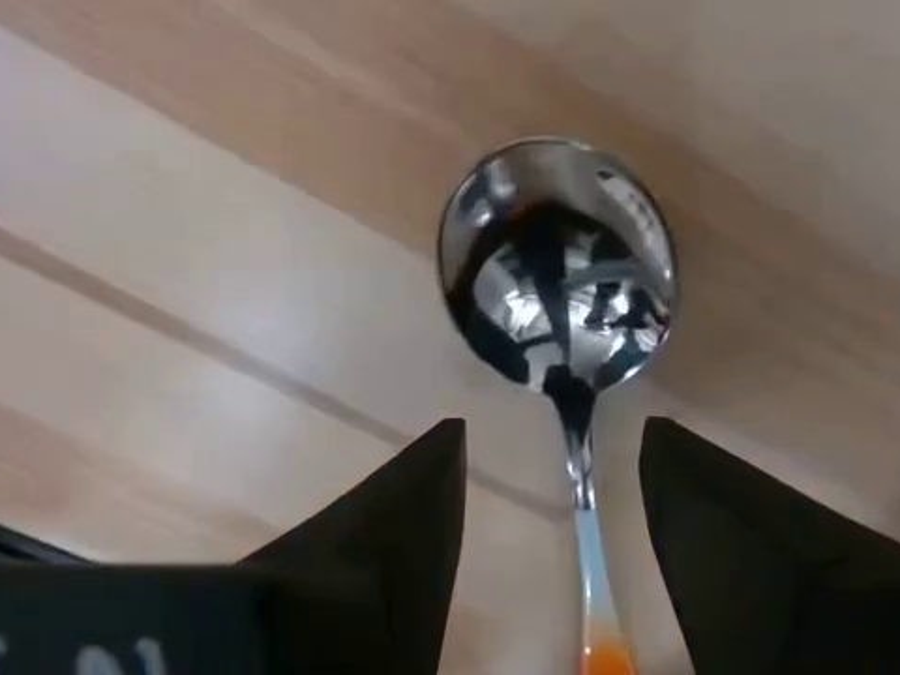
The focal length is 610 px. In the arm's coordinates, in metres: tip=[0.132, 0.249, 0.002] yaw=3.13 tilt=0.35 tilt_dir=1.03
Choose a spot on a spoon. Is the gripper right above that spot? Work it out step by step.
Spoon: pixel (555, 263)
Spot straight below the gripper: (560, 421)
Gap right in the image ≈ -0.002 m
Gap up in the image ≈ 0.032 m
Image right, in the arm's axes = (cos(yaw), sin(yaw)) = (cos(3.13), sin(3.13)) = (-1.000, 0.012)
Image up, in the arm's axes = (-sin(yaw), cos(yaw)) = (-0.012, -1.000)
Move = gap right · image right + gap up · image up = -0.002 · (-1.000, 0.012) + 0.032 · (-0.012, -1.000) = (0.002, -0.032) m
New position = tip + move = (0.132, 0.249) + (0.002, -0.032) = (0.134, 0.217) m
Length of the move = √(0.002² + (-0.032)²) = 0.032 m
Lined up (within 0.02 m)? 0.032 ≥ 0.02, so no
